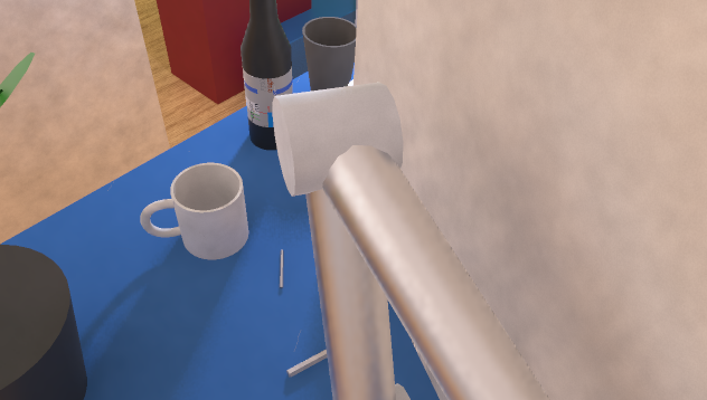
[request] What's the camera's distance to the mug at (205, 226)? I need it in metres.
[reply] about 0.619 m
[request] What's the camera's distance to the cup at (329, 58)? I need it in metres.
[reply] about 0.793 m
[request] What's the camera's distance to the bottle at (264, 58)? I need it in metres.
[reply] about 0.687 m
